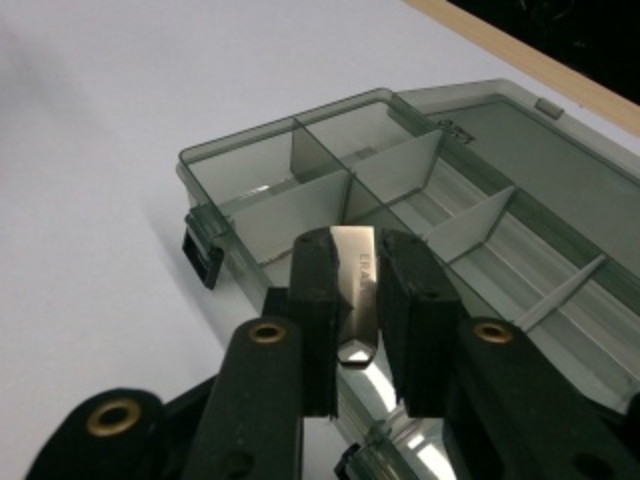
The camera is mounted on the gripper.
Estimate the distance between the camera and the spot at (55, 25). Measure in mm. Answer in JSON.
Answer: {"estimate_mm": 347}
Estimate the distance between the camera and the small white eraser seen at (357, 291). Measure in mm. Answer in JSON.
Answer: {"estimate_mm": 93}
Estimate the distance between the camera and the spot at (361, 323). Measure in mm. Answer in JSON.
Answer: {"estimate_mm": 90}
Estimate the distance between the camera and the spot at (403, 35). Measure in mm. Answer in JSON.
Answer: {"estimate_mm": 397}
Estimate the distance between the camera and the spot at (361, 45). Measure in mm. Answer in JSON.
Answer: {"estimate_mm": 377}
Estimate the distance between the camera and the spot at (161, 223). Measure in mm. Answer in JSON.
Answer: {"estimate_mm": 225}
